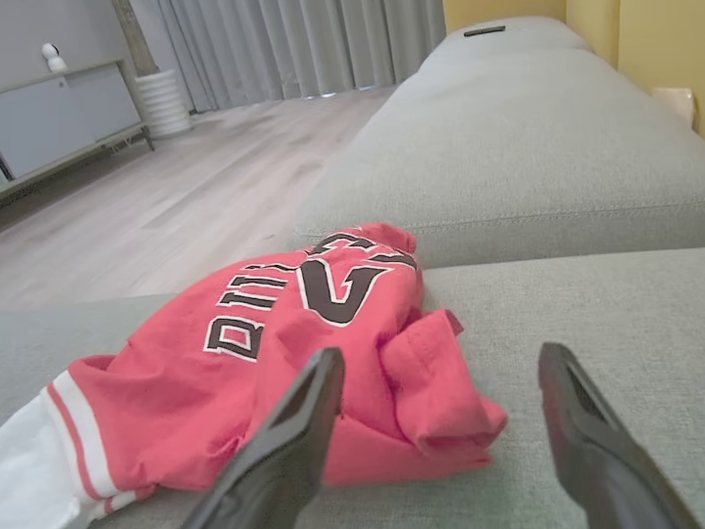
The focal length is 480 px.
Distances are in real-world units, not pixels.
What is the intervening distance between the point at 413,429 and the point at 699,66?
820 millimetres

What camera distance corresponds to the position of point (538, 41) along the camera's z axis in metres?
1.470

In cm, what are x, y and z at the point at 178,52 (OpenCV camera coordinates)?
(-125.7, -155.1, 398.7)

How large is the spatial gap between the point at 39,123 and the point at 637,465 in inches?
111.01

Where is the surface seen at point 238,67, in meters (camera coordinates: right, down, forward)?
(-0.819, -1.437, 3.920)

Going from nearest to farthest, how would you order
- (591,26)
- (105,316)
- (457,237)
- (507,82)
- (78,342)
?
1. (78,342)
2. (105,316)
3. (457,237)
4. (507,82)
5. (591,26)

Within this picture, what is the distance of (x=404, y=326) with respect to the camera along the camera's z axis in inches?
8.20

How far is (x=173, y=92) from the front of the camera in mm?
3364

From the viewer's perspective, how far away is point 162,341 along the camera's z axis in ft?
0.898

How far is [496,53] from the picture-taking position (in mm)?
1346

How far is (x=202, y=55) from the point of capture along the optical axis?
3948 millimetres

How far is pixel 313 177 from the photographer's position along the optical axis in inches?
78.62

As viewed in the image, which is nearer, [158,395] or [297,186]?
[158,395]

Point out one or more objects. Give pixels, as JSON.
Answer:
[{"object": "garment", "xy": [247, 361]}]

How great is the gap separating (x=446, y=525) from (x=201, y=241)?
1.555 meters

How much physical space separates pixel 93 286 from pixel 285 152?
1196 mm

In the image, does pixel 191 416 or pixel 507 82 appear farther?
pixel 507 82

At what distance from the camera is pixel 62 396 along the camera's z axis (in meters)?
0.249
